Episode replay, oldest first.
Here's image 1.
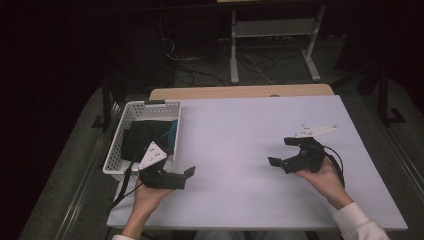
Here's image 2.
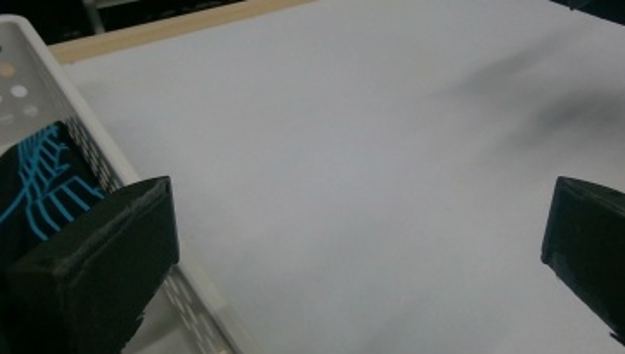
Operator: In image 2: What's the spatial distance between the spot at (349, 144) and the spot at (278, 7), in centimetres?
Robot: approximately 32.5 cm
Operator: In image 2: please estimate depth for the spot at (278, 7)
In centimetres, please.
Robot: approximately 52.1 cm
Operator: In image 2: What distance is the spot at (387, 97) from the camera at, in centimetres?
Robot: approximately 33.6 cm
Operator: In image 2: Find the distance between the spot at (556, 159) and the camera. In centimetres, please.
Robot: approximately 28.4 cm
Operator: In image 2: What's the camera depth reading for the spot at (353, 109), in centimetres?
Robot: approximately 32.0 cm
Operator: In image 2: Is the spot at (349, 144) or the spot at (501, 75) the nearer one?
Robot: the spot at (349, 144)
